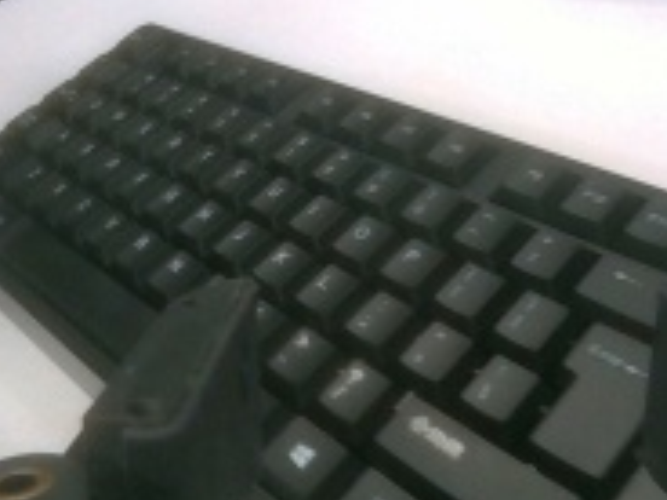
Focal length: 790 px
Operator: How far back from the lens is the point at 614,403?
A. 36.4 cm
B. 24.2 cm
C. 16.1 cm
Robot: C
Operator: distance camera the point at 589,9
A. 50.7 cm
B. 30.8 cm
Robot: B
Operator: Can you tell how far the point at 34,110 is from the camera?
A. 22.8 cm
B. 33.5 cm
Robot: B
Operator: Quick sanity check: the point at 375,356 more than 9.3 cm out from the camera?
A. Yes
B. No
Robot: A
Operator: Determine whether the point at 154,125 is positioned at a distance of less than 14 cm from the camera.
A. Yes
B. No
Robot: B
